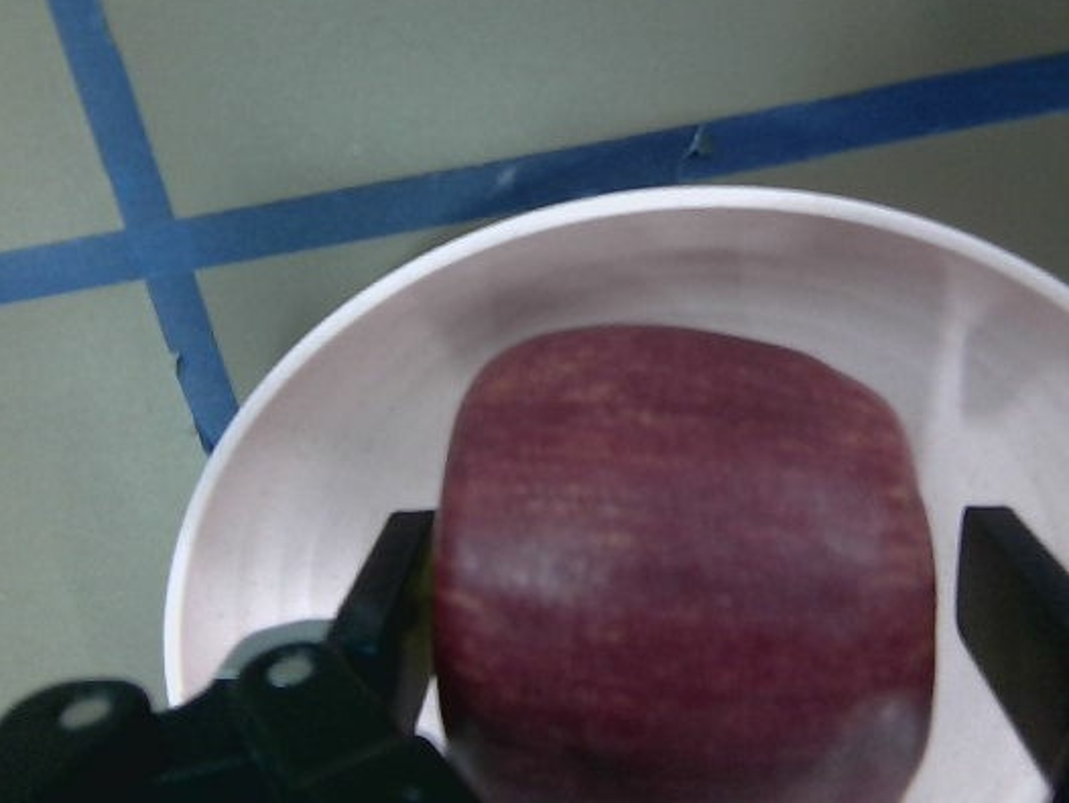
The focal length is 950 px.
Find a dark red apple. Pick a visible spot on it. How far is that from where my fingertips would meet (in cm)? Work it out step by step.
Where the fingertips would meet: pixel (698, 542), depth ≈ 15.9 cm
Dark red apple: pixel (683, 560), depth ≈ 11.9 cm
Ahead = object depth − fingertip depth = 11.9 − 15.9 = -4.0 cm
Right of the fingertips ≈ -0.5 cm
Down from the fingertips ≈ -0.7 cm
Straight-line distance = √(ahead² + right² + down²) = √((-4.0)² + (-0.5)² + (-0.7)²) = 4.1 cm
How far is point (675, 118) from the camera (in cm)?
16.4
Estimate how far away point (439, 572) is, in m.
0.125
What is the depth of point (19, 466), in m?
0.191
